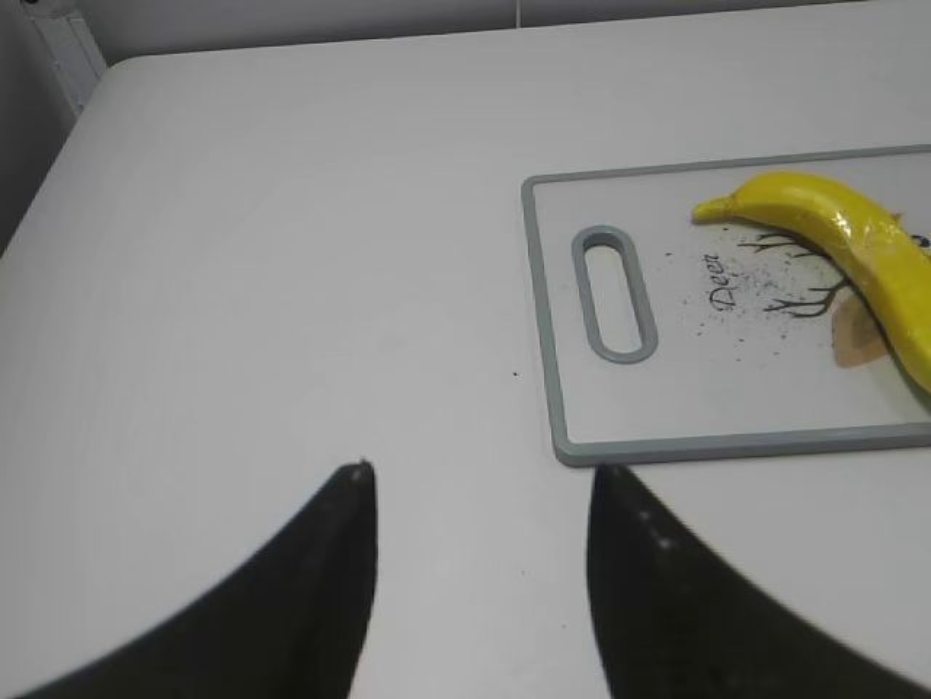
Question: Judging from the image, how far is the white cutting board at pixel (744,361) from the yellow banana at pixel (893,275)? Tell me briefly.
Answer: Just about 9.1 cm.

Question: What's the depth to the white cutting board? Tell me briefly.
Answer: Its depth is about 39.4 cm.

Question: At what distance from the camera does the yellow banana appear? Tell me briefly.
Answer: Its depth is about 39.0 cm.

